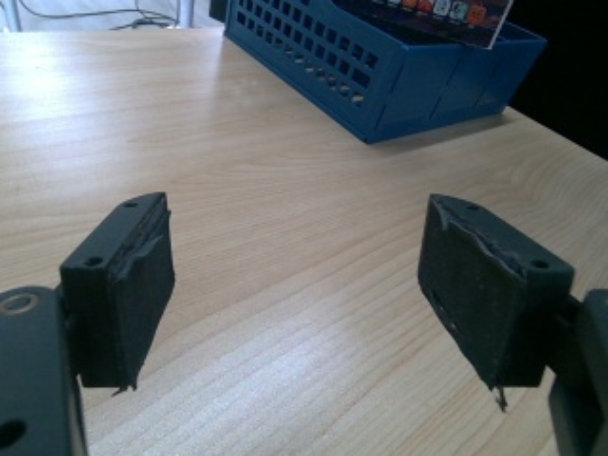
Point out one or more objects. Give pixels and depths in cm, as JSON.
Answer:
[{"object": "basket", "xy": [382, 86], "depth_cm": 35.2}]

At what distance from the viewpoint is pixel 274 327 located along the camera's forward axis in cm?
21.4

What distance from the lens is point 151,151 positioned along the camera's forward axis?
0.966 ft

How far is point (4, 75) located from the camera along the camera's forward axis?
319mm

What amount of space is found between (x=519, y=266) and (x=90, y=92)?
35.6 cm

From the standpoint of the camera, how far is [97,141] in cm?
28.7

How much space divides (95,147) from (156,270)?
235mm

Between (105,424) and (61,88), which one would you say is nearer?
(105,424)

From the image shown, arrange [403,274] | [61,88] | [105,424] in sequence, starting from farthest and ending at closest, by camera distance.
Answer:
1. [61,88]
2. [403,274]
3. [105,424]

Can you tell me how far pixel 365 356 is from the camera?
0.710ft

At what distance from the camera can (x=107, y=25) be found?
1.930 metres

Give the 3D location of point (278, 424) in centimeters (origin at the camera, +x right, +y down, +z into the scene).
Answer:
(-1.1, 8.6, 17.9)

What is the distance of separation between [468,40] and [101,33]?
1.188ft

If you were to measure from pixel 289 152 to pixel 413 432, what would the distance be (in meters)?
0.223

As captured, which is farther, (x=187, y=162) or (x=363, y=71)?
(x=363, y=71)

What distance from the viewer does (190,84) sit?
38.4 centimetres

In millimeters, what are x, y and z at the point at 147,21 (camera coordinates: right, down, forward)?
(-810, -1064, 2060)

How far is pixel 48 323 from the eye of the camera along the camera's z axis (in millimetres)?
62
